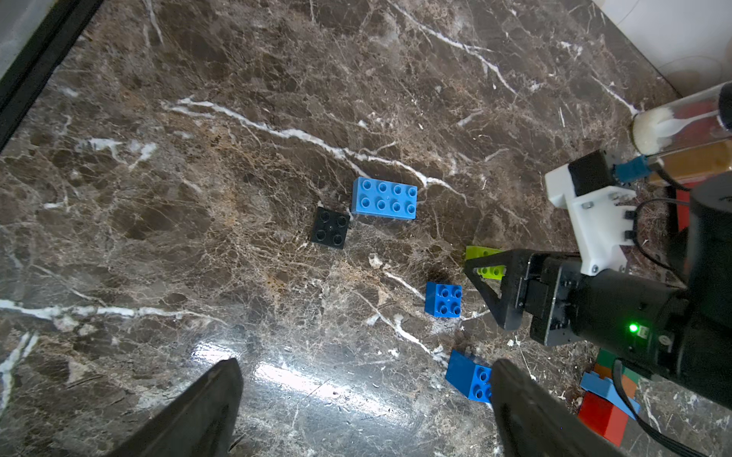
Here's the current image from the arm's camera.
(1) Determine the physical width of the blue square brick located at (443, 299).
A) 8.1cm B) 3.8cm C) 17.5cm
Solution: B
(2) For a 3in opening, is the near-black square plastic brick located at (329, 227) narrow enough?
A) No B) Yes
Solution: B
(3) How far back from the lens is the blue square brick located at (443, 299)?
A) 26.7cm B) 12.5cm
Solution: A
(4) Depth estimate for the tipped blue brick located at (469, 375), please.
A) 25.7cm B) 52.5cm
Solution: A
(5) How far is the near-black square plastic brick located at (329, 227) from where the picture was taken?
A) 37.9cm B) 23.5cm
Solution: B
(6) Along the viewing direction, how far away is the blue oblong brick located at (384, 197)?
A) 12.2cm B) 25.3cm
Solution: B
